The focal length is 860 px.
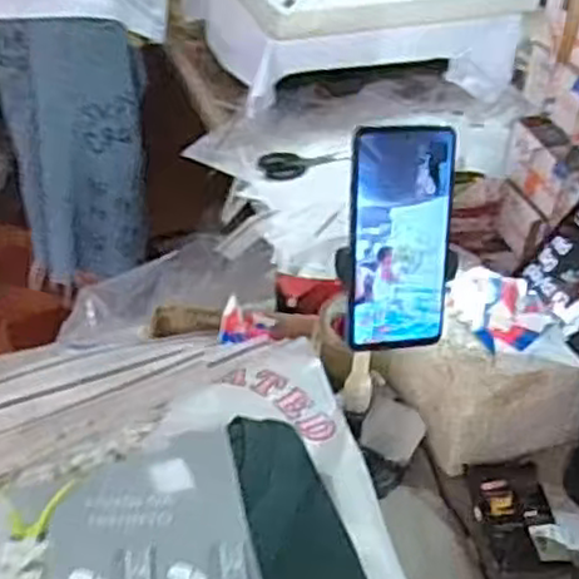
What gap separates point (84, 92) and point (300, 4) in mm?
384

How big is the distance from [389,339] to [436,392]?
6.87 inches

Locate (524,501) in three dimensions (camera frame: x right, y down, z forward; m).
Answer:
(0.223, 0.202, 0.797)

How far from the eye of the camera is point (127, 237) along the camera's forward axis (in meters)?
1.61

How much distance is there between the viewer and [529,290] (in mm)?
885

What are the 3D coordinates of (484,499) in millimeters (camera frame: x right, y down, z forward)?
(185, 199, 797)

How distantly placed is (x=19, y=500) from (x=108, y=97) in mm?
1041

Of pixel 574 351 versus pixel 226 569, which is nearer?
pixel 226 569

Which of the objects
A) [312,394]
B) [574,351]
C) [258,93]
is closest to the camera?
[312,394]

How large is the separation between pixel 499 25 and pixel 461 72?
10.2cm

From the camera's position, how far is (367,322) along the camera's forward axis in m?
0.64

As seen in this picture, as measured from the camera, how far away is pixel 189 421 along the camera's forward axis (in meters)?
0.66

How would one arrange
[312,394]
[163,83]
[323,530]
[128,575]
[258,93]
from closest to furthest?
1. [128,575]
2. [323,530]
3. [312,394]
4. [258,93]
5. [163,83]

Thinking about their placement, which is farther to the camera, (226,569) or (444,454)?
(444,454)

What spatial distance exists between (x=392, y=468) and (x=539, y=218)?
40.1cm

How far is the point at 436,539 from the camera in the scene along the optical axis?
772 millimetres

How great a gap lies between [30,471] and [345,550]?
222 mm

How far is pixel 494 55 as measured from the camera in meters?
1.55

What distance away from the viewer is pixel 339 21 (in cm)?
144.1

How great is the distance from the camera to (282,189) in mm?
1300

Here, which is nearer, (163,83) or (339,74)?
(339,74)

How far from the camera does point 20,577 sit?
0.50 m

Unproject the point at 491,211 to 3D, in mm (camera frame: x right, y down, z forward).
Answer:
(259, -100, 1094)
